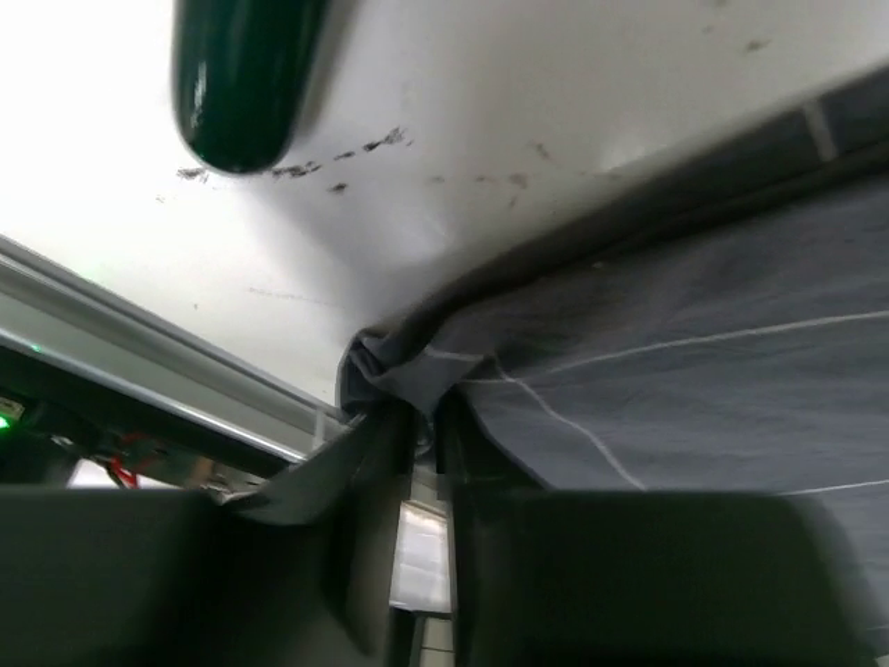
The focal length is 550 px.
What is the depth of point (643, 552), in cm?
3.2
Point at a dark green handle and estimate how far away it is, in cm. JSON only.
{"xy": [242, 52], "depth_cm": 5.9}
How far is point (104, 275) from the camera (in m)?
0.119
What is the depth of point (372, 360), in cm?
12.3
